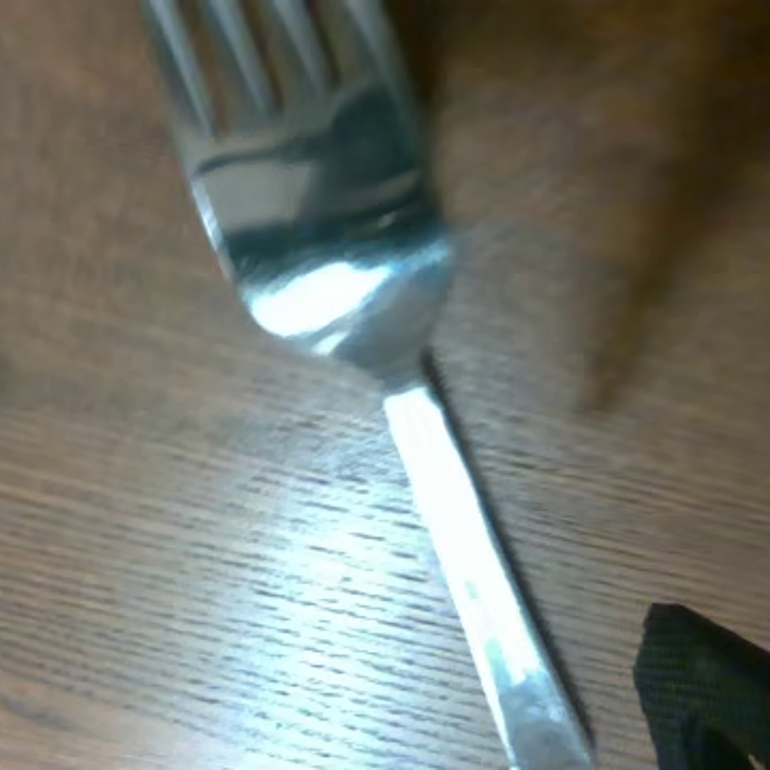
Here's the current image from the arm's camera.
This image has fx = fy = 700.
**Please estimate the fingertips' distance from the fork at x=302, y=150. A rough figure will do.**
~6cm

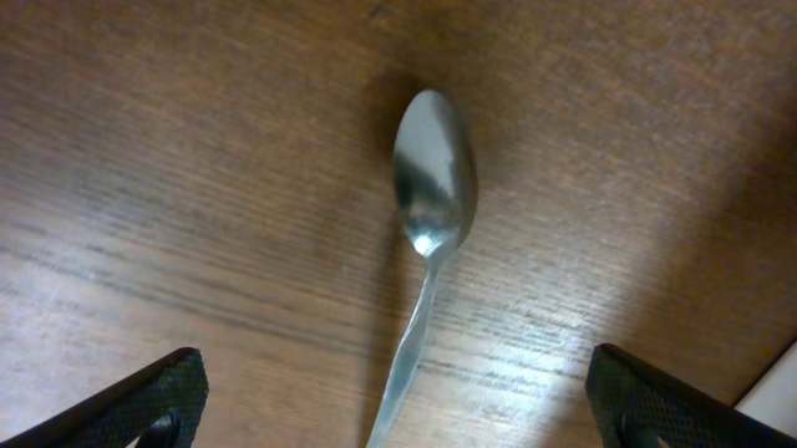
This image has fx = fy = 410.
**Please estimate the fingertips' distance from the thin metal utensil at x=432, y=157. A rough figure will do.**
~5cm

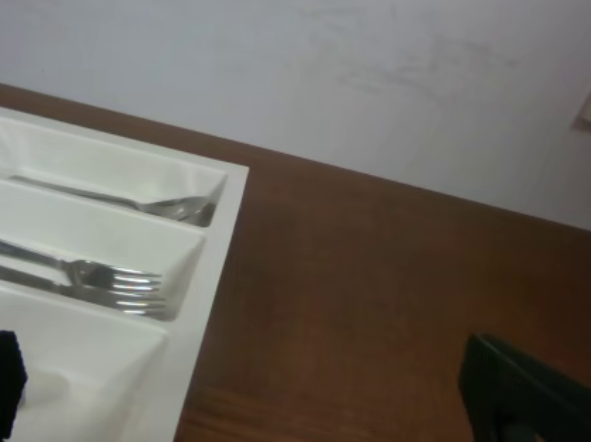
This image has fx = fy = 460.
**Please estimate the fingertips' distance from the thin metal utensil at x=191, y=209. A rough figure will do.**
~33cm

